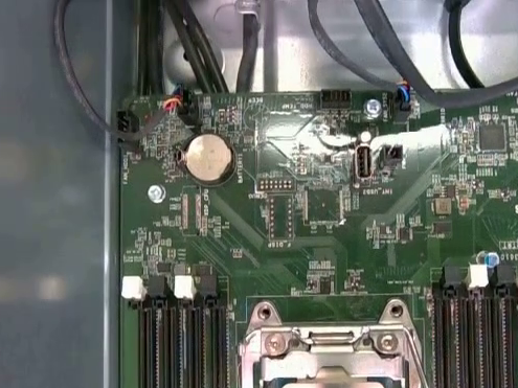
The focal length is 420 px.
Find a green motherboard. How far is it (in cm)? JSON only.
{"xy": [328, 204], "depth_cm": 17.9}
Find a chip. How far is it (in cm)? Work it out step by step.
Position in the image: (492, 133)
Opposite edges: (492, 123), (492, 151)
Apparent size = 151 - 123 = 28 px
Actual size ≈ 1.2 cm
Depth = focal length · actual size / apparent size = 420 · 1.2 / 28 = 18.0 cm
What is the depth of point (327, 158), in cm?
18.0
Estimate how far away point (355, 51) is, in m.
0.20
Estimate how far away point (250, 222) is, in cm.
17.9
